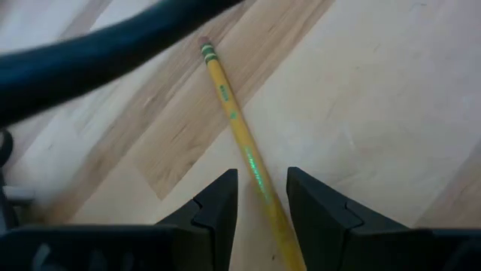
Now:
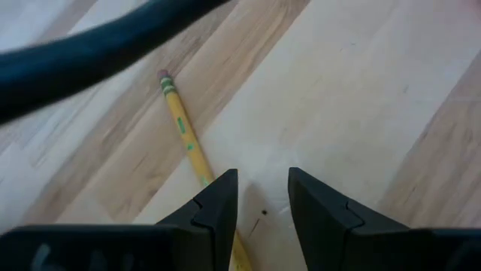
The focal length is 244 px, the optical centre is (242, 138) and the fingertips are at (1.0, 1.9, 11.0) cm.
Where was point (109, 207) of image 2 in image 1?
[148, 175]
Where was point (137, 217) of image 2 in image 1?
[174, 188]
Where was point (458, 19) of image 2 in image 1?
out of view
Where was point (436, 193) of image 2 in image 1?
out of view
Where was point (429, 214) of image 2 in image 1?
out of view
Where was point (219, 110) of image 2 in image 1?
[264, 79]
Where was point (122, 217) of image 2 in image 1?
[160, 186]
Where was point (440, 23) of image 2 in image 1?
out of view
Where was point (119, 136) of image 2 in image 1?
[160, 105]
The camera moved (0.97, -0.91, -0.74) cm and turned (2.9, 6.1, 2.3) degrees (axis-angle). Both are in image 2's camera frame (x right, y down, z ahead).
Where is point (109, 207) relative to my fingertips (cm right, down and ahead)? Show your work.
Same point in image 1: (148, 175)
Lens distortion: small
Without the rotation = (148, 175) rotated by (-2.9, -6.1, -2.3) degrees = (118, 194)
Shift in y = 194 - 207 = -13 px
Pixels from centre = 194 - 138 = 56 px
Depth = (focal length * move down - pixels from centre * move ahead) / shift = (244 * (-0.91) - 56 * (-0.74)) / (-13) = (-222.04 - (-41.44)) / (-13) = -180.6 / (-13) = 13.9 cm
Right of the camera = (x - centre x) * depth / focal length = (109 - 242) * 13.9 / 244 = -7.6 cm
Down from the camera = (y - centre y) * depth / focal length = (207 - 138) * 13.9 / 244 = 3.9 cm
From the fingertips = (right, down, depth) - fingertips = (-7.6, 3.9, 13.9) - (1.0, 1.9, 11.0) = (-8.6, 2.0, 2.9) cm
If I closed now, would that point be between the fingertips? no
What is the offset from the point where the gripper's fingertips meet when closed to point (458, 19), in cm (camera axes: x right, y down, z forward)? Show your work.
Same point in image 1: out of view, so can't triangulate
Depth ~ 12.0 cm
Right of the camera ~ 10.8 cm
Down from the camera ~ -5.9 cm
From the fingertips = (right, down, depth) - fingertips = (10.8, -5.9, 12.0) - (1.0, 1.9, 11.0) = (9.8, -7.8, 1.0) cm
If I closed now, would that point be between the fingertips? no
